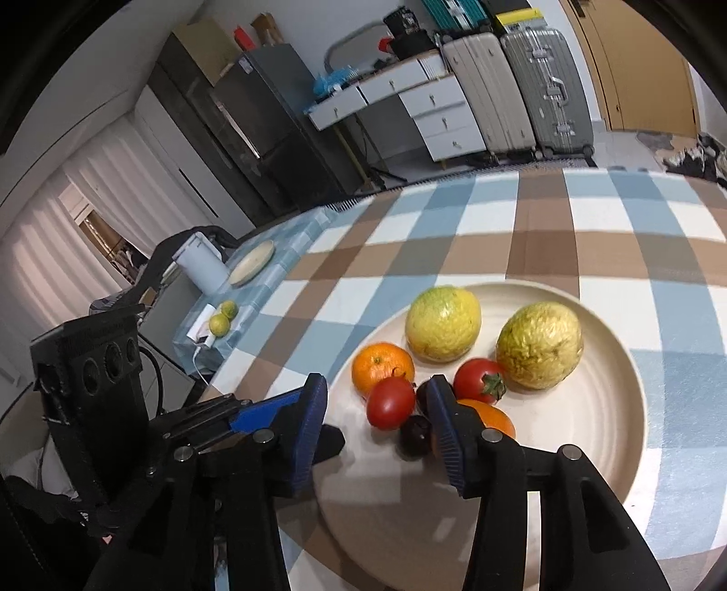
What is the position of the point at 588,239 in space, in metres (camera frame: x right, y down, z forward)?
(0.195, -0.069, 0.194)

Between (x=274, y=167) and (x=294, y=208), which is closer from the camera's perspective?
(x=274, y=167)

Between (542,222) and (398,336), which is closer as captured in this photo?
(398,336)

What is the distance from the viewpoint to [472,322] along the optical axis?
164mm

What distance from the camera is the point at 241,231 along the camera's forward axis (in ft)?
9.617

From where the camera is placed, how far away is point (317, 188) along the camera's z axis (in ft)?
6.547

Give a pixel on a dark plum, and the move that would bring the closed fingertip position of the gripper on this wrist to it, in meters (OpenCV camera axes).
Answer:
(415, 435), offset (0.021, 0.031, 0.016)

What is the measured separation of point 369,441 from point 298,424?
10.7cm

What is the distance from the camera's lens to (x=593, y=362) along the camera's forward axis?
126mm

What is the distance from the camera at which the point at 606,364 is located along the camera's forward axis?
11.7 cm

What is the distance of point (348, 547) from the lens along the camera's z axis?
0.112 metres

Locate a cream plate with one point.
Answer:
[604, 455]

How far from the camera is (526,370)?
0.419 ft

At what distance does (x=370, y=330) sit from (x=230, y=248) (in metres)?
1.654

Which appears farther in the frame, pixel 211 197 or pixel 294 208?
pixel 211 197

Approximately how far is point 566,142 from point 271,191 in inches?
92.77

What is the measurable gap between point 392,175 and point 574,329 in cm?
206.1

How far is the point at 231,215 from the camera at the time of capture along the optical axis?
2762 millimetres

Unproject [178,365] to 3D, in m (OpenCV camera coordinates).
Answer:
(-0.910, 0.236, 1.031)
